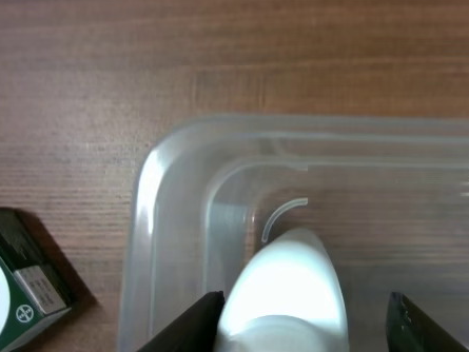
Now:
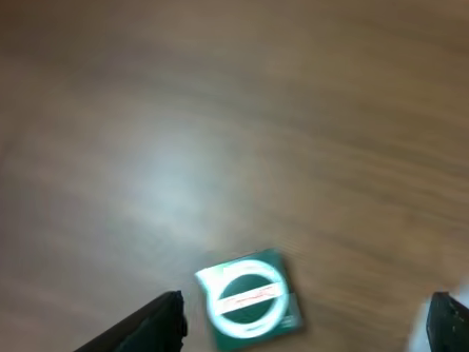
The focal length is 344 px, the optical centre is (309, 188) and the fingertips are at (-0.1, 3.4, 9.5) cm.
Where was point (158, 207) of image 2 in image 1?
out of view
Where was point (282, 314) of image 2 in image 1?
[11, 306]
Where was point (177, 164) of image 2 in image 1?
out of view
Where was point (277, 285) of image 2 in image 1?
out of view
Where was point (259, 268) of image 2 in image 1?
out of view
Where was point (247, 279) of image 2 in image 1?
out of view
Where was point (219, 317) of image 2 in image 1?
out of view
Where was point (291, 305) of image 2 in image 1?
[20, 288]
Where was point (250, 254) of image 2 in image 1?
out of view
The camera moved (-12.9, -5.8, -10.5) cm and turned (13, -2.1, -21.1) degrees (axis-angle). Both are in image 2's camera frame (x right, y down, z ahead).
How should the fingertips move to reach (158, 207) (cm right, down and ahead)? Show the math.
In image 1: out of view, so can't triangulate
Depth by eye ≈ 30.4 cm
Right of the camera ≈ -13.5 cm
Down from the camera ≈ 1.7 cm
From the fingertips = (right, down, depth) − fingertips = (-13.5, 1.7, 30.4) − (-0.1, 3.4, 9.5) = (-13.4, -1.7, 20.9) cm
Between the fingers? no
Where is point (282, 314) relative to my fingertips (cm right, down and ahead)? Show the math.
In image 1: (11, 306)
Lens distortion: small
With the camera's turn undone = (11, 306) rotated by (-13, 2.1, 21.1) degrees = (-24, 271)
Disparity in x = -24 − 282 = -306 px
Pixels from centre = -24 − 309 = -333 px
Depth = (focal length × move right − pixels from centre × move ahead) / disparity = (344 × (-12.9) − (-333) × (-10.5)) / (-306) = (-4437.6 − 3496.5) / (-306) = -7934.1 / (-306) = 25.9 cm
Right of the camera = (x − centre x) × depth / focal length = (282 − 309) × 25.9 / 344 = -2.0 cm
Down from the camera = (y − centre y) × depth / focal length = (314 − 188) × 25.9 / 344 = 9.5 cm
From the fingertips = (right, down, depth) − fingertips = (-2.0, 9.5, 25.9) − (-0.1, 3.4, 9.5) = (-1.9, 6.1, 16.4) cm
Between the fingers? no
